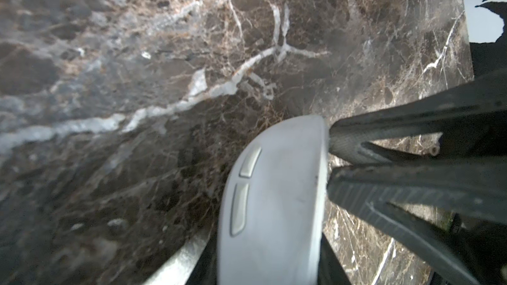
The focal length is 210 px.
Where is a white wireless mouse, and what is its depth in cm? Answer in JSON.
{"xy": [252, 230], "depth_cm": 6.9}
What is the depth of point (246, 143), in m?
0.112
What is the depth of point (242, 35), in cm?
10.9
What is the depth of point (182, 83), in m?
0.093
